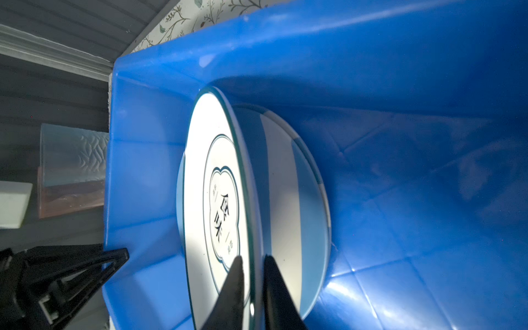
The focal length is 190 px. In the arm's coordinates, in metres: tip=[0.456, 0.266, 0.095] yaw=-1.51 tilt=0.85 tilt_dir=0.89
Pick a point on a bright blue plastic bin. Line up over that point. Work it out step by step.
Bright blue plastic bin: pixel (396, 55)
Where the gripper would land: (302, 236)
Offset right in the picture ≈ 0.061 m
Offset up in the picture ≈ 0.083 m
Picture right, in the arm's axes = (cos(yaw), sin(yaw)) = (cos(-1.51), sin(-1.51)) = (0.061, -0.998)
Picture up, in the arm's axes = (-sin(yaw), cos(yaw)) = (0.998, 0.061)
Move = offset right · picture right + offset up · picture up = 0.061 · (0.061, -0.998) + 0.083 · (0.998, 0.061) = (0.087, -0.056) m
Target = tip + move = (0.456, 0.266) + (0.087, -0.056) = (0.543, 0.210) m
Distance to move = √(0.087² + (-0.056)²) = 0.103 m
Lined up already (within 0.02 m)? 0.103 ≥ 0.02, so no
